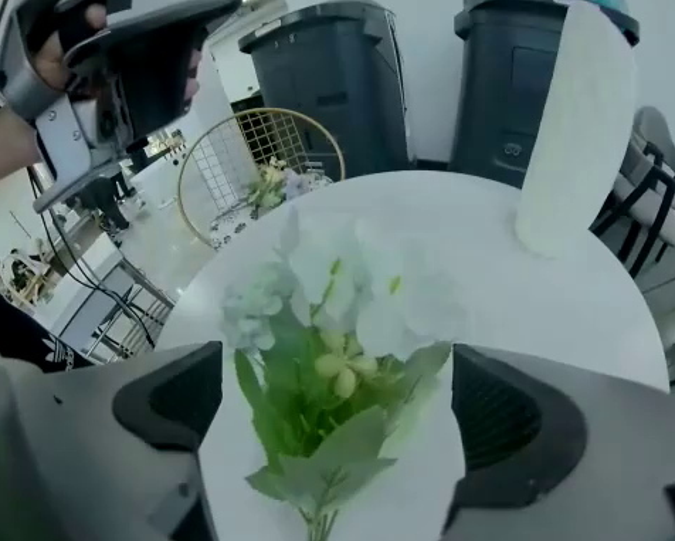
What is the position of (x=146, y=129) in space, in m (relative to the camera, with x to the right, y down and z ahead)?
(-0.140, -0.097, 0.103)

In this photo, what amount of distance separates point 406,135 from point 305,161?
1.751 ft

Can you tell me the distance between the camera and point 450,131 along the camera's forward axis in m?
1.12

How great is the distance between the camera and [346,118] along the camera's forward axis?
2.181 ft

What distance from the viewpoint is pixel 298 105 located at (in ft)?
2.23

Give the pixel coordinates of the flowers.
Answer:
[333, 331]

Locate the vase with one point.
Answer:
(579, 131)

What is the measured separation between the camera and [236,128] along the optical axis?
0.89 meters

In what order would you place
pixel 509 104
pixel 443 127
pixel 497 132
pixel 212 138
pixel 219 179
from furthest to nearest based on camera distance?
pixel 443 127 > pixel 219 179 > pixel 212 138 > pixel 497 132 > pixel 509 104

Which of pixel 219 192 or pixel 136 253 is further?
pixel 136 253

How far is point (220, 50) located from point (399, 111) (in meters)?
5.55

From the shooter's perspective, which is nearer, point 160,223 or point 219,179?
point 219,179

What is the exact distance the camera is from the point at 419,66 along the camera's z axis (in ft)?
2.89

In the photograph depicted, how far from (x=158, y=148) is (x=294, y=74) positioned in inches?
221.95

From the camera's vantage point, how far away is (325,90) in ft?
1.97

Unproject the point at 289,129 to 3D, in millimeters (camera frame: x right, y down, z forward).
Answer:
(-209, -611, 804)

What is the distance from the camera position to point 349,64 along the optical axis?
0.52m

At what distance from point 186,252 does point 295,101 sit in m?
2.06

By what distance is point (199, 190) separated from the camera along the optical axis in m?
2.37
